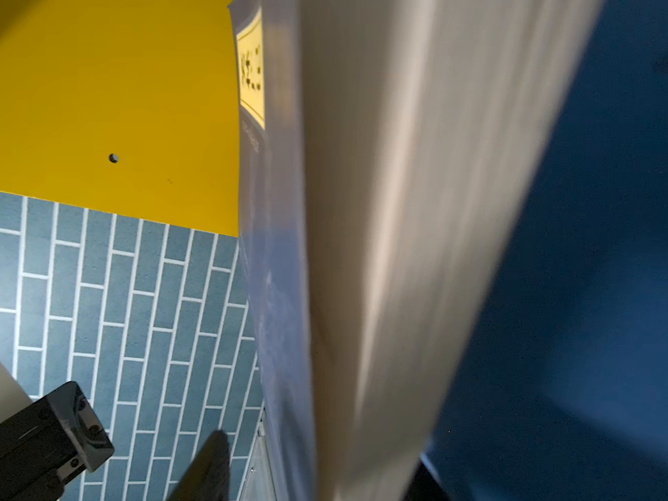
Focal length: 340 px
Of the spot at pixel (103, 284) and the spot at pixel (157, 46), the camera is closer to the spot at pixel (157, 46).
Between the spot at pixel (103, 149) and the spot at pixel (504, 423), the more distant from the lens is the spot at pixel (103, 149).
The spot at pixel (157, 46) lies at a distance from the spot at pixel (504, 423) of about 254 millimetres.
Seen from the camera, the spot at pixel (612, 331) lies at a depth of 69 millimetres.
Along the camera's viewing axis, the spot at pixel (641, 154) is 68 millimetres out.
